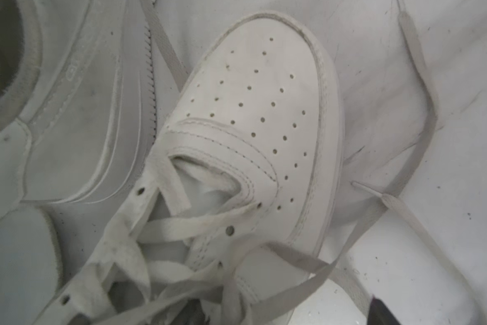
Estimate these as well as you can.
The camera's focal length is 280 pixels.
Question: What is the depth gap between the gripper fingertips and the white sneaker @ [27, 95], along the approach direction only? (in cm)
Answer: Approximately 5 cm.

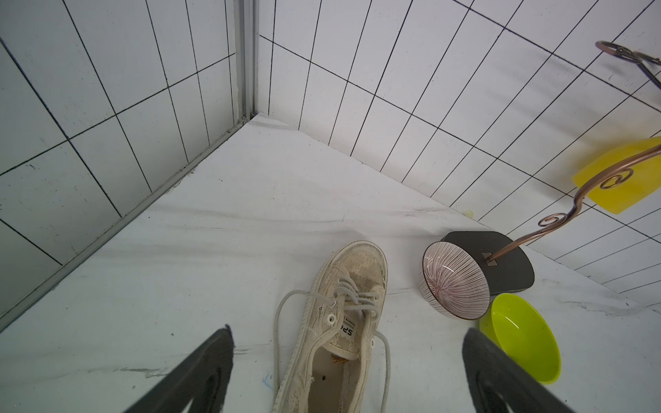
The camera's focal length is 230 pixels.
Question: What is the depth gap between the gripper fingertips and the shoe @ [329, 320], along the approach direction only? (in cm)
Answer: Approximately 10 cm.

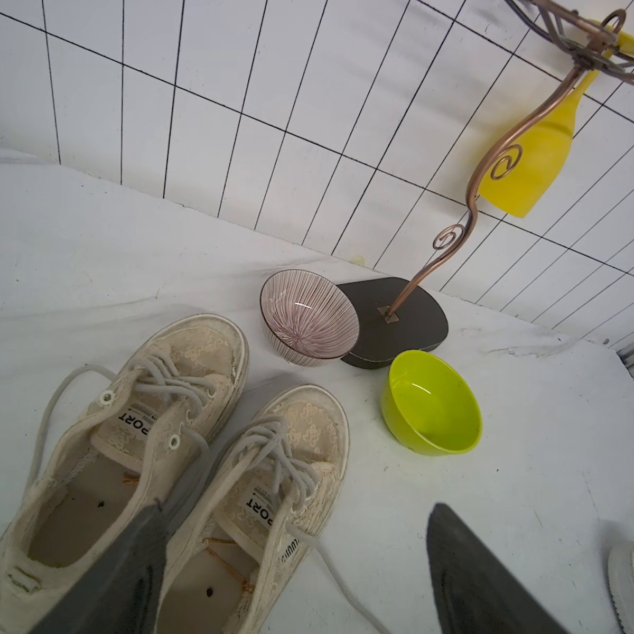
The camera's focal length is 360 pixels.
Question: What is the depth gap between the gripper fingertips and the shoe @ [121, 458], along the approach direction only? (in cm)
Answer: Approximately 11 cm.

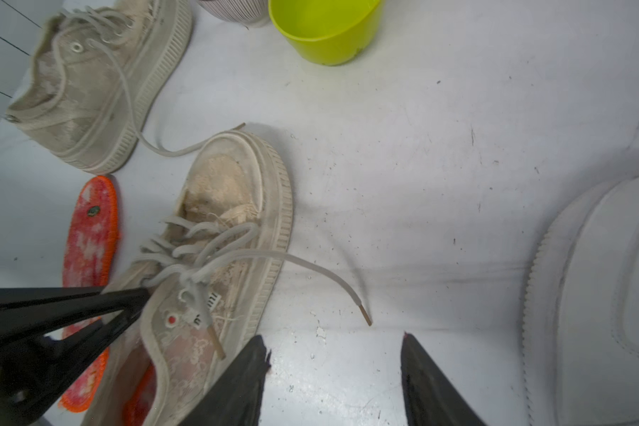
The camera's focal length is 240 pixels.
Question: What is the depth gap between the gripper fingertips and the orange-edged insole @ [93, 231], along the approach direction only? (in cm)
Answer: Approximately 17 cm.

